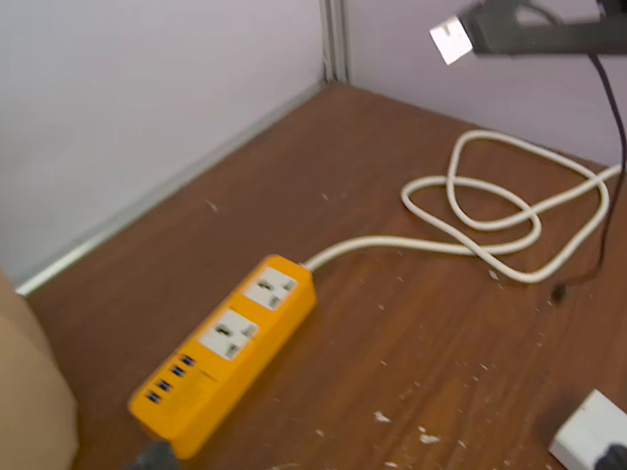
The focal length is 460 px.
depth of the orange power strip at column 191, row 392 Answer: about 32.5 cm
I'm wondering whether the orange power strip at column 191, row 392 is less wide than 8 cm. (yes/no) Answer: yes
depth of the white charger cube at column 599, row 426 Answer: about 30.7 cm
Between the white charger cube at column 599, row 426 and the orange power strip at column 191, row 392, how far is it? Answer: about 28.1 cm
